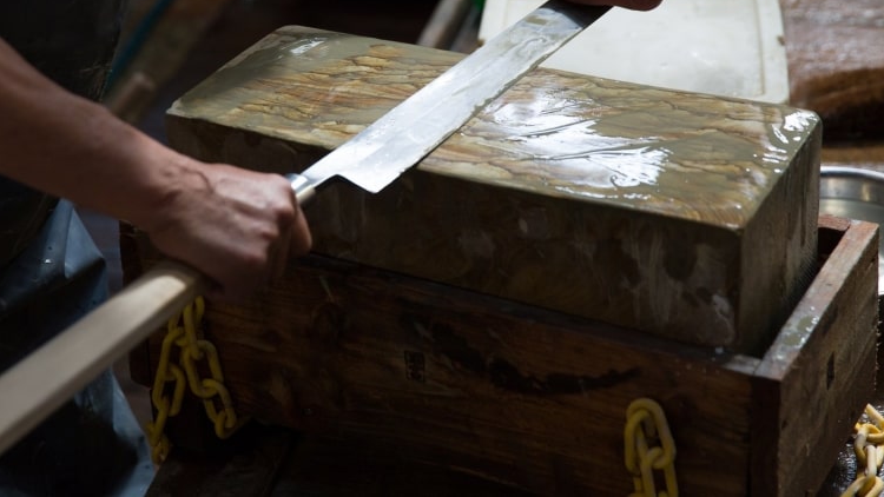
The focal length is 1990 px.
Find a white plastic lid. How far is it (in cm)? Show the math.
Pixel: (671, 41)
Edge pixels: (482, 20), (784, 53)
Size in pixels = sqrt((784 - 482)^2 + (53 - 20)^2) = 304 px
Real size ≈ 27.6 cm
Distance from the camera = focal length * real size / size in pixels = 1990 * 27.6 / 304 = 180.7 cm
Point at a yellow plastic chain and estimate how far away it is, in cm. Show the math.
Pixel: (187, 380)
Edge pixels: (162, 462), (197, 298)
Size in pixels = sqrt((197 - 162)^2 + (462 - 298)^2) = 168 px
Real size ≈ 12.6 cm
Distance from the camera = focal length * real size / size in pixels = 1990 * 12.6 / 168 = 149.2 cm
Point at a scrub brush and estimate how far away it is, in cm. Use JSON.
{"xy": [875, 100], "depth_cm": 181.5}
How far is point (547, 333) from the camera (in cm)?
135.5
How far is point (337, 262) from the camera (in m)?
1.43
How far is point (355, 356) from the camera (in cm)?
143.1
